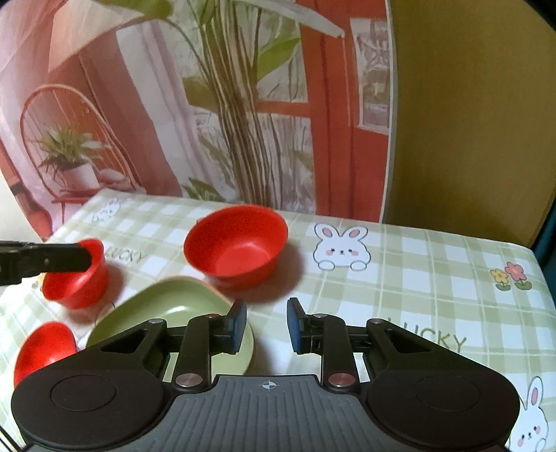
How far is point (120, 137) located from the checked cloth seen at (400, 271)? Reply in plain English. Roughly 54.5 centimeters.
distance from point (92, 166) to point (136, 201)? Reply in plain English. Around 19.9 centimeters, point to point.
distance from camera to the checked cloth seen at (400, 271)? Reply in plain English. Close to 27.8 centimeters.
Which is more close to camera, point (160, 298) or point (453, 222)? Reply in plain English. Closer: point (160, 298)
